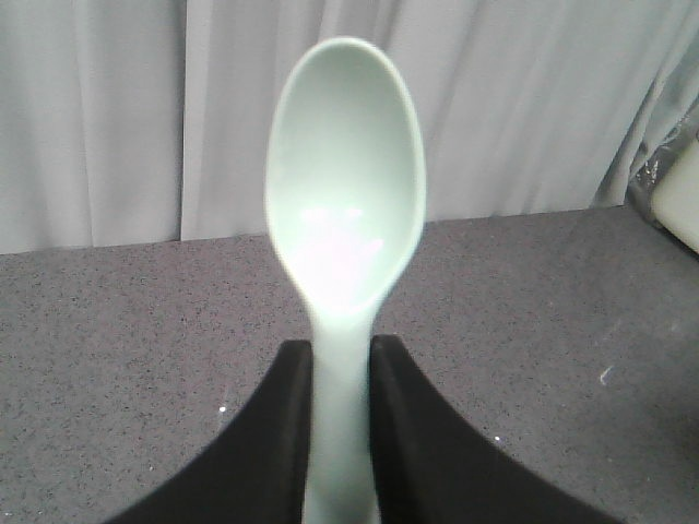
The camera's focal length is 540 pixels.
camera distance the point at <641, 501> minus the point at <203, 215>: -0.156 m
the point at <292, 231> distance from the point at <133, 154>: 0.550 m
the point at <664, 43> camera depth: 0.780 m
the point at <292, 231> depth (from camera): 0.137 m
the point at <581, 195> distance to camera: 0.956 m
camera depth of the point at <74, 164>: 0.620 m
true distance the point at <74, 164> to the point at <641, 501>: 0.707 m
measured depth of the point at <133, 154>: 0.630 m
